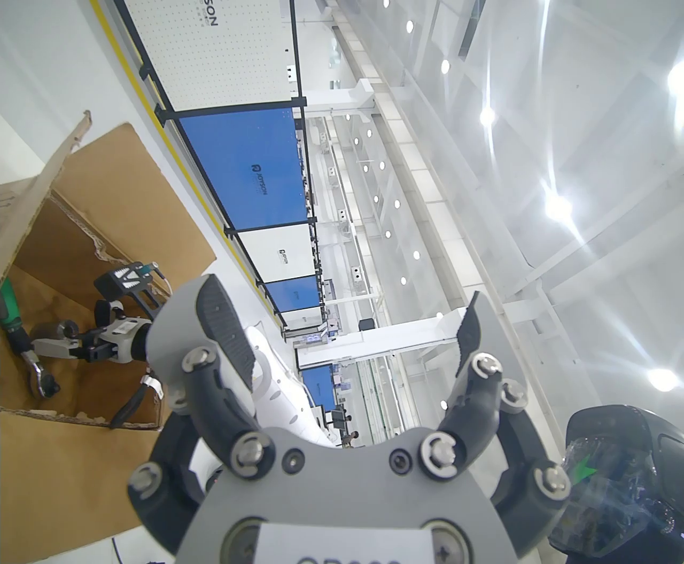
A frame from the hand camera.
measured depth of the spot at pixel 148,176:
0.356 metres
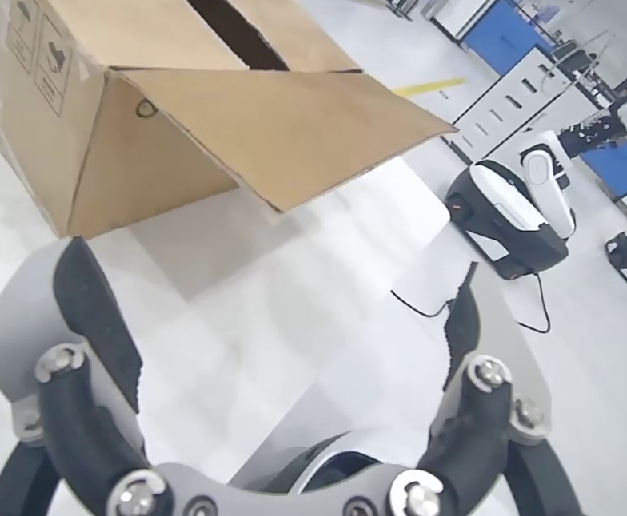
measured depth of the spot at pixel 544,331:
2.240 metres
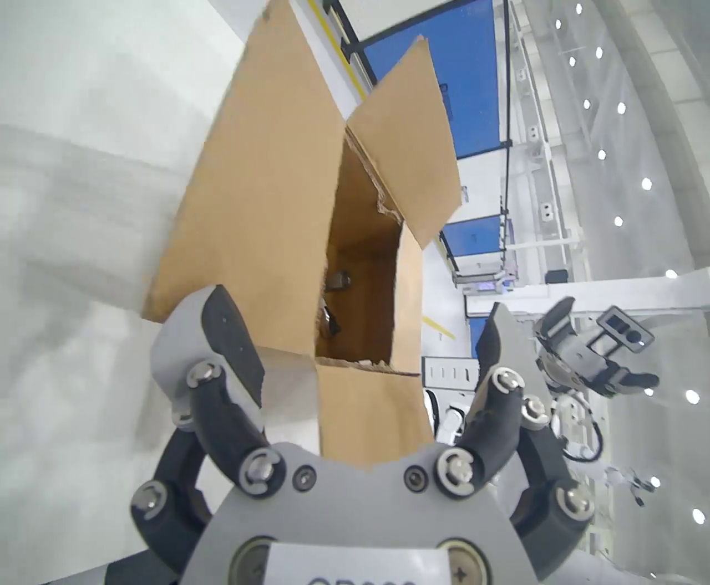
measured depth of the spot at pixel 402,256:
0.411 metres
